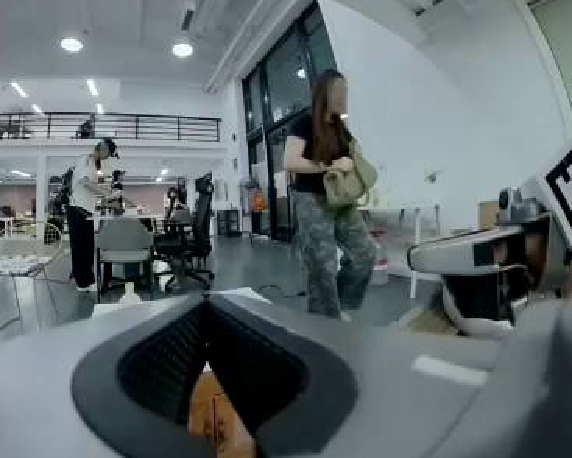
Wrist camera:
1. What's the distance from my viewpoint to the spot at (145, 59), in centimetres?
462.8
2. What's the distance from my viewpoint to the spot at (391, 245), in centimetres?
259.4
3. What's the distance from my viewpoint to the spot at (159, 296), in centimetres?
199.0
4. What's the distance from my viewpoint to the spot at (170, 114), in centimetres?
574.1
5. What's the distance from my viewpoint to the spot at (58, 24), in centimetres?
233.8
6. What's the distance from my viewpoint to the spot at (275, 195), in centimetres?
562.6
